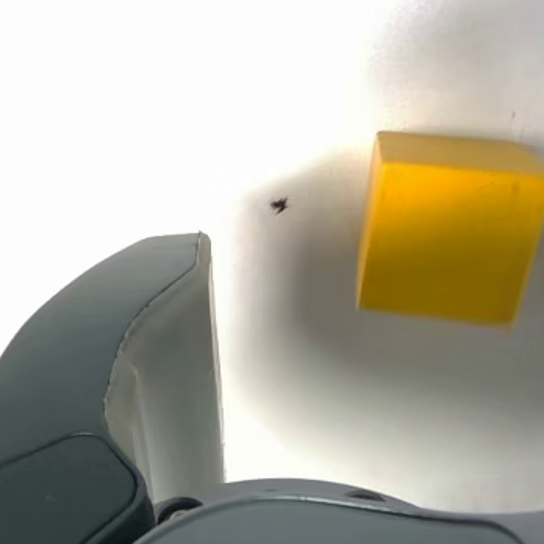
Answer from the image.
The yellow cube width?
about 0.041 m
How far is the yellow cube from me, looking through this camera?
about 0.147 m
